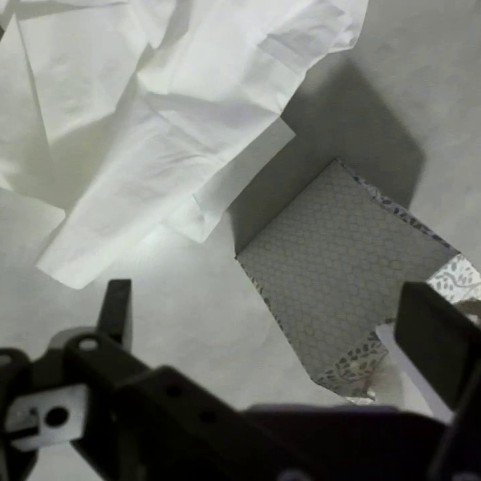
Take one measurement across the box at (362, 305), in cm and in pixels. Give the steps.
True span ~ 11.1 cm
Endpoints: (301, 362), (438, 236)
Span in the image = sqrt((438 - 301)**2 + (362 - 236)**2) = 186 px
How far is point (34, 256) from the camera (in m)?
0.356
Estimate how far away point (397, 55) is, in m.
0.339
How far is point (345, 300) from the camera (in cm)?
30.9
